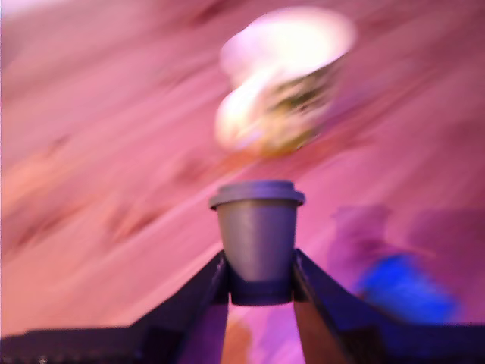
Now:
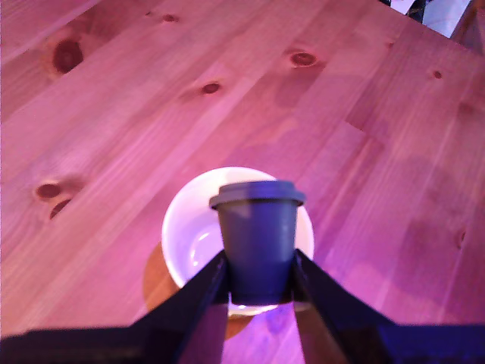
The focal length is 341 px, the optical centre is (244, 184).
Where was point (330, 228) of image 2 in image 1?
[370, 116]
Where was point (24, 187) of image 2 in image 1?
[155, 77]
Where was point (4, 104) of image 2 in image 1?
[155, 41]
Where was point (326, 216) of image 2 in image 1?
[369, 109]
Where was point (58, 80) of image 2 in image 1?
[190, 32]
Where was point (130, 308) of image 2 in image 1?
[202, 138]
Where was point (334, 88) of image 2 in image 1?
[396, 39]
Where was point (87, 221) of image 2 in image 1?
[187, 95]
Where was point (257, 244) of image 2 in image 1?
moved
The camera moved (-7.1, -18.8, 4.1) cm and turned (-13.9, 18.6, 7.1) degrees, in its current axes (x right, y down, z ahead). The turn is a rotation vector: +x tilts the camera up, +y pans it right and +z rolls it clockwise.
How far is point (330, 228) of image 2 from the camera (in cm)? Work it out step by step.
In image 1: (370, 116)
Lens distortion: small
Corrected for the turn = (370, 116) rotated by (13.9, -18.6, -7.1) degrees = (245, 22)
Disparity in y = 22 - 228 = -206 px
Pixels from centre = 22 - 184 = -162 px
Depth = (focal length * move down - pixels from centre * move ahead) / disparity = (341 * (-18.8) - (-162) * 4.1) / (-206) = (-6410.8 - (-664.2)) / (-206) = -5746.6 / (-206) = 27.9 cm
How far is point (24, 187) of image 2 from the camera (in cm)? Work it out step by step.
In image 1: (155, 77)
Lens distortion: small
Corrected for the turn = (155, 77) rotated by (13.9, -18.6, -7.1) degrees = (-25, -30)
Disparity in y = -30 - 187 = -217 px
Pixels from centre = -30 - 184 = -214 px
Depth = (focal length * move down - pixels from centre * move ahead) / disparity = (341 * (-18.8) - (-214) * 4.1) / (-217) = (-6410.8 - (-877.4)) / (-217) = -5533.4 / (-217) = 25.5 cm
